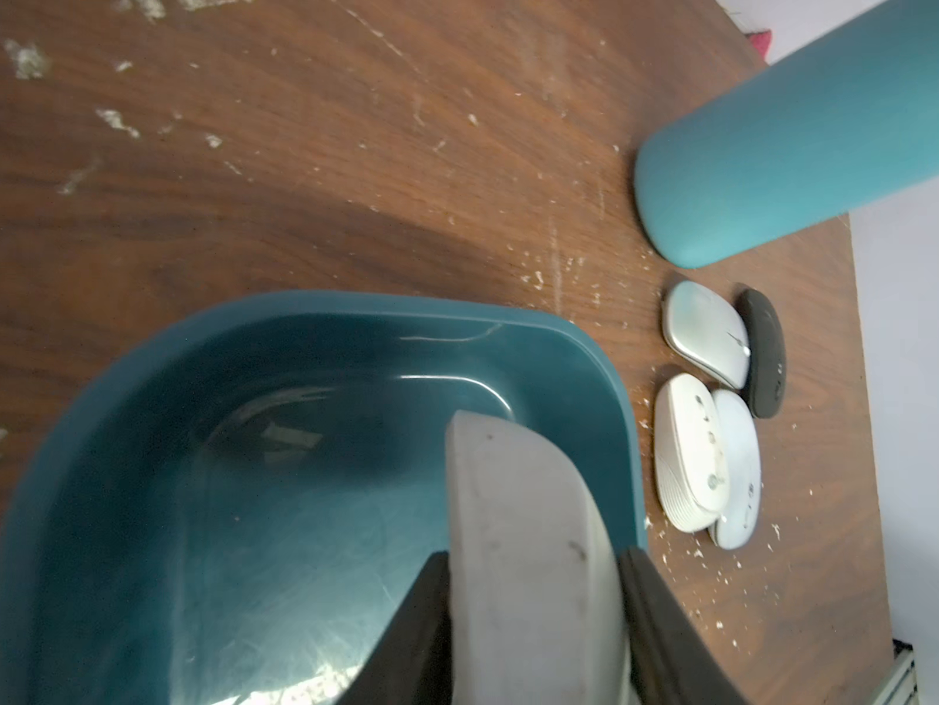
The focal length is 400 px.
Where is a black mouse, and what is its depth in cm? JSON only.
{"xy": [764, 390], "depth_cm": 33.6}
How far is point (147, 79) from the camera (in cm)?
12.9
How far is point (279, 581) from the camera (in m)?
0.132
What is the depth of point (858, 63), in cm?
18.1
